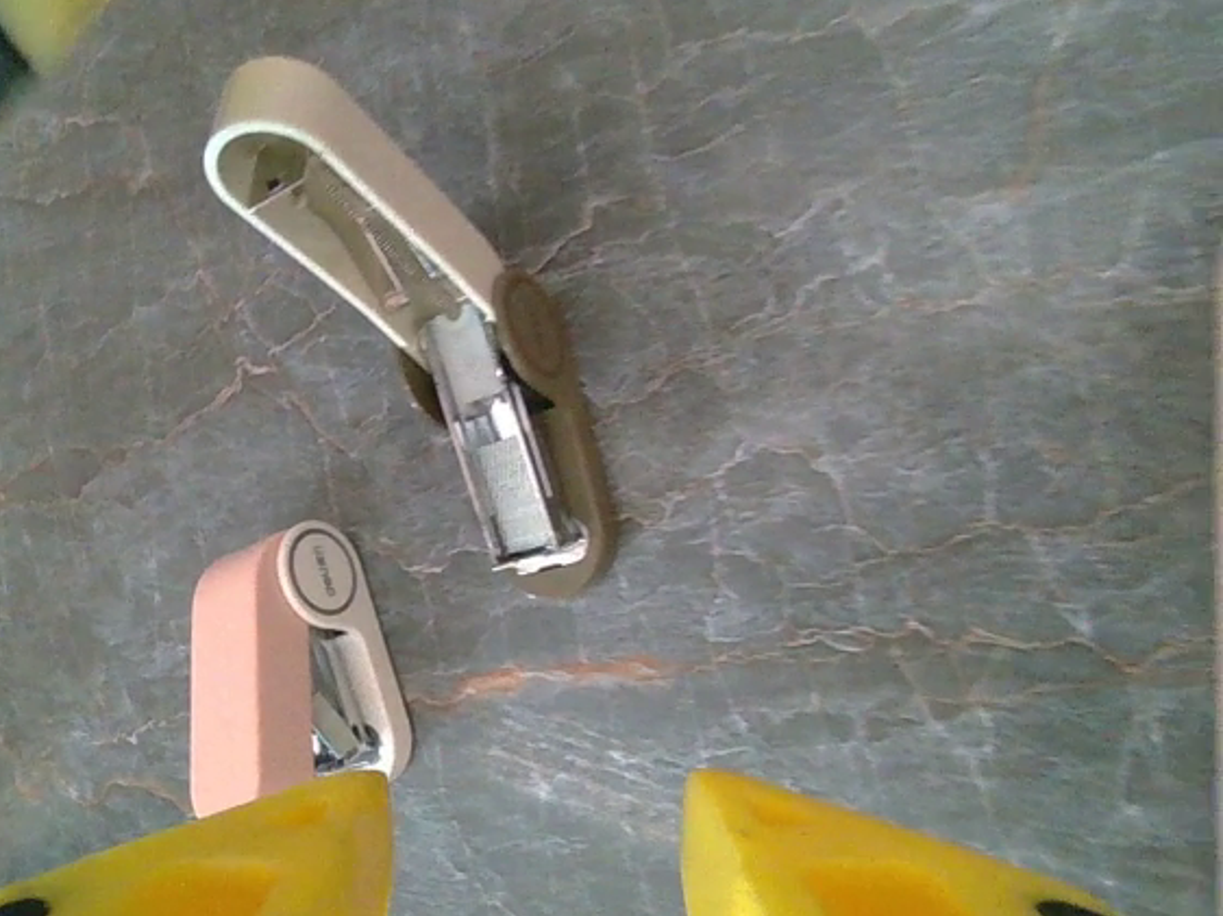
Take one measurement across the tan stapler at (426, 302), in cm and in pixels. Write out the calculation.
True size ≈ 10.8 cm
Endpoints: (247, 63), (612, 551)
Size in pixels = sqrt((612 - 247)^2 + (551 - 63)^2) = 609 px
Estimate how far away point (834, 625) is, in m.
0.159
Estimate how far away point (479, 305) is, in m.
0.160
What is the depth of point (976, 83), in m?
0.142
